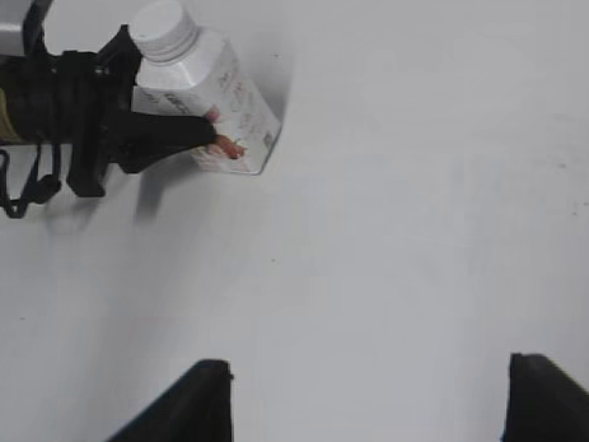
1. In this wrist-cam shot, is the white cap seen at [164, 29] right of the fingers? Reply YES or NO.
NO.
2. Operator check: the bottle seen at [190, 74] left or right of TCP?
Left.
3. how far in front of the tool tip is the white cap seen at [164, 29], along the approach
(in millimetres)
About 332 millimetres.
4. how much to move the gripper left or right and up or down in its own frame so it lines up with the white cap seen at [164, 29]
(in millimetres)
Left: 124 millimetres, up: 49 millimetres.
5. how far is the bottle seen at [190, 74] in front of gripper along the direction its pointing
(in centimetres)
About 34.7 centimetres.
